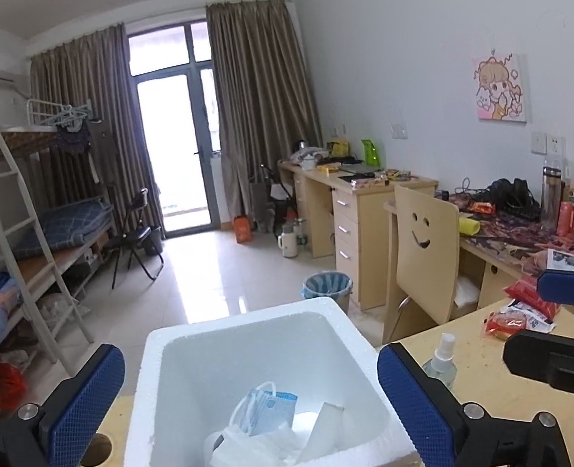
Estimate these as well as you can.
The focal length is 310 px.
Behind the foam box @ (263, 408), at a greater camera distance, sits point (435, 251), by two feet.
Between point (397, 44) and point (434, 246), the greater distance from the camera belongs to point (397, 44).
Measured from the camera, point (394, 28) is five feet away.
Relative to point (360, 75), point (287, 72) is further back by three feet.
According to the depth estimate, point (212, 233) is twelve feet from the camera.
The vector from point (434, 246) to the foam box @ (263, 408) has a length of three feet.
